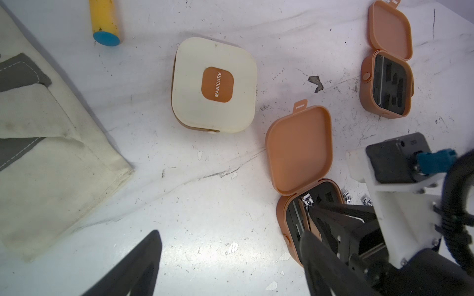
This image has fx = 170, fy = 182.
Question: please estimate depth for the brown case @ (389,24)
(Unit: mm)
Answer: 334 millimeters

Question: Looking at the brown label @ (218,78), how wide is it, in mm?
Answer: 40 millimeters

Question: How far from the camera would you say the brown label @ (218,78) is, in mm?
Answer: 213 millimeters

